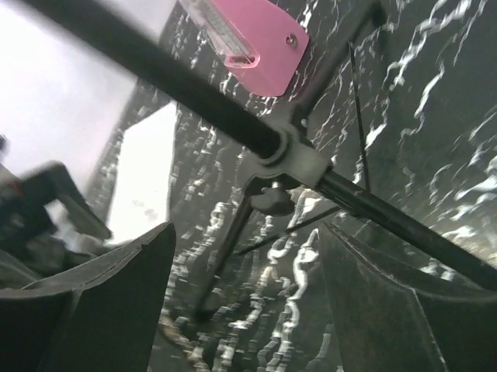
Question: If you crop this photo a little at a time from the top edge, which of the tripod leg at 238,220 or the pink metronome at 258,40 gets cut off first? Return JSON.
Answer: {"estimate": "the pink metronome"}

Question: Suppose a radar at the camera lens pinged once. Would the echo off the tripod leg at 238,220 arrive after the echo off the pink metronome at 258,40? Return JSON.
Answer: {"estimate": "no"}

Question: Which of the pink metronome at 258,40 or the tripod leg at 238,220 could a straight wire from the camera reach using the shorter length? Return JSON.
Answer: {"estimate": "the tripod leg"}

